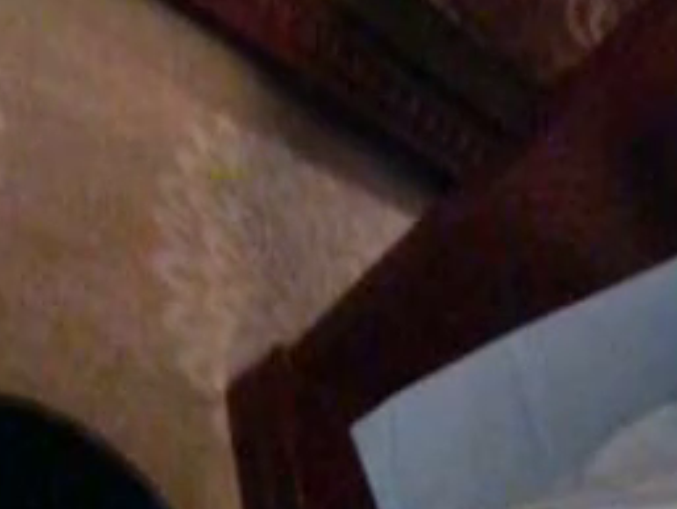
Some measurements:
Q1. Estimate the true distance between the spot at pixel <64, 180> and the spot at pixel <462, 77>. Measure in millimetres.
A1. It comes to 546 millimeters.

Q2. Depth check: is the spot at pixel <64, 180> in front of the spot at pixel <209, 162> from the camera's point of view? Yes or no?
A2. yes

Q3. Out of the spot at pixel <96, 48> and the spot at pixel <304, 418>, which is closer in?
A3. The spot at pixel <304, 418>, I think.

